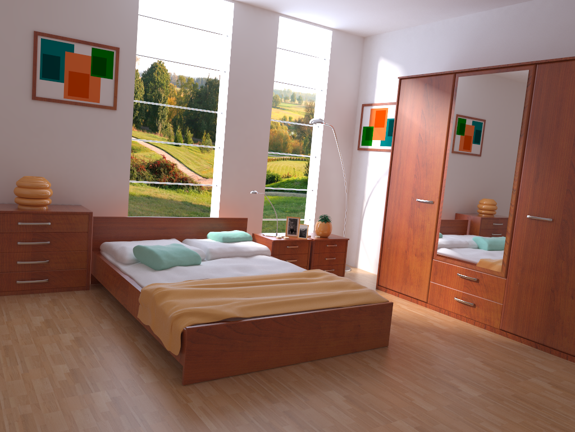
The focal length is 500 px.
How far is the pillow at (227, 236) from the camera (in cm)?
446.9
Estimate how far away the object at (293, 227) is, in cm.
475.4
